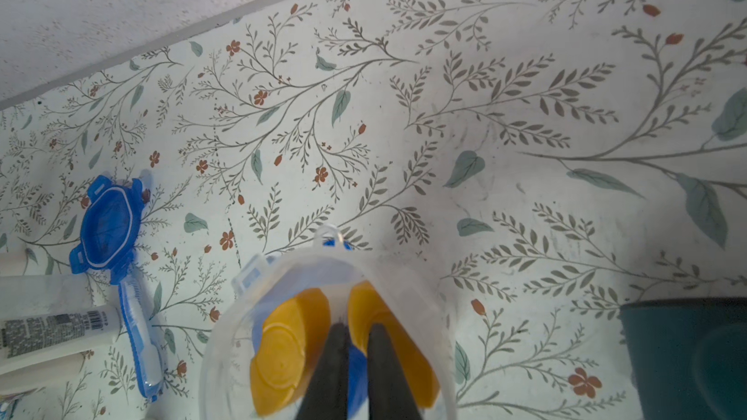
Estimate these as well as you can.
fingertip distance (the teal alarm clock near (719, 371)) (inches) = 4.8
